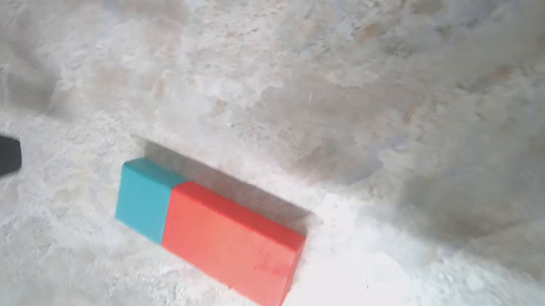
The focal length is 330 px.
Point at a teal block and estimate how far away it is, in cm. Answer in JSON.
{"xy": [149, 182], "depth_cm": 15.9}
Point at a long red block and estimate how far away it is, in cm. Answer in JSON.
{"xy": [228, 240], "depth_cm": 14.3}
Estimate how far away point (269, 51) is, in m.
0.14
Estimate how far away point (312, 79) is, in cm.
13.3
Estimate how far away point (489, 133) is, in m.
0.11
